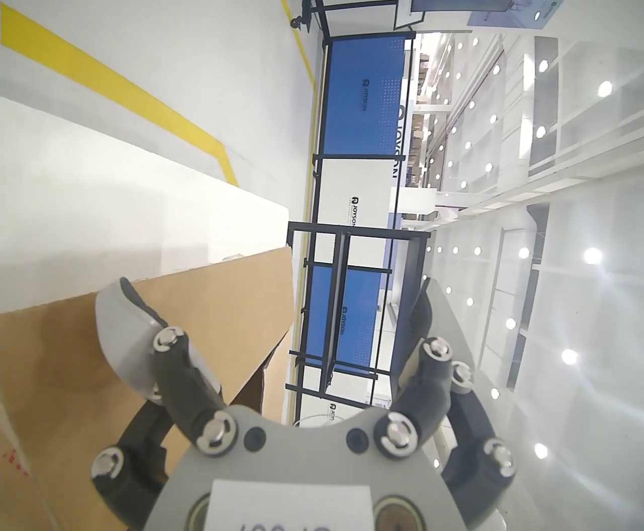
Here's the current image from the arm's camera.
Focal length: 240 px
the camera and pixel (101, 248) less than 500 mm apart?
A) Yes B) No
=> A)
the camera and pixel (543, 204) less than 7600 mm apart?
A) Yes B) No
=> A)
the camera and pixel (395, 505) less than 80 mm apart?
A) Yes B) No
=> A)
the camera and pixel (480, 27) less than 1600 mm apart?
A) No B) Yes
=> A)
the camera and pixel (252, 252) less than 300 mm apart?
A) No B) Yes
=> A)
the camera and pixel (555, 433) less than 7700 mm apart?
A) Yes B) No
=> A)
